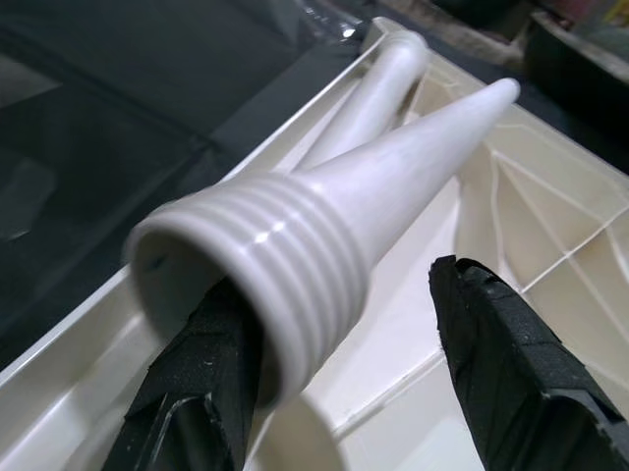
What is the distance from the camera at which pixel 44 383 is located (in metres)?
0.106

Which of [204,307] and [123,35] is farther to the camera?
[123,35]

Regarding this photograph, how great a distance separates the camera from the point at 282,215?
0.076 meters

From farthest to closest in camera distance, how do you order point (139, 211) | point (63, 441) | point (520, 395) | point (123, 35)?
point (123, 35) > point (139, 211) > point (63, 441) > point (520, 395)

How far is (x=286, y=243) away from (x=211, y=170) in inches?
5.39

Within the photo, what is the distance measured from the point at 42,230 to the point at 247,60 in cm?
20.2

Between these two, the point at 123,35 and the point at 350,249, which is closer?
the point at 350,249

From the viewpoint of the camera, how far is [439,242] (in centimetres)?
20.8

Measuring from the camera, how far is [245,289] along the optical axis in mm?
69

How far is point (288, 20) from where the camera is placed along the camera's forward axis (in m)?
0.380

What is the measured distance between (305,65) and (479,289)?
0.294m

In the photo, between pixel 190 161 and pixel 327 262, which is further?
pixel 190 161

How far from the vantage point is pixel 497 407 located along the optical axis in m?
0.071

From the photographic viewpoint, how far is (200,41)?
0.281 metres

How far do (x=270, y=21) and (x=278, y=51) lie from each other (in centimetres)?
5.7

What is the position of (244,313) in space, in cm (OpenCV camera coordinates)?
(-1.2, 1.4, 7.0)

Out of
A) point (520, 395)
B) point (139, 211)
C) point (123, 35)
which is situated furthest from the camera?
point (123, 35)

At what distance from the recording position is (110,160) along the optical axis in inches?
6.87

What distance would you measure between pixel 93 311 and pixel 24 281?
27 mm

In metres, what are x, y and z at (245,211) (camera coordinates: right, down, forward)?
(-0.013, -0.004, 0.074)

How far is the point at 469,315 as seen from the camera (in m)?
0.080

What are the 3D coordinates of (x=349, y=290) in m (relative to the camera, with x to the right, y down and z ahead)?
(0.007, 0.012, 0.085)
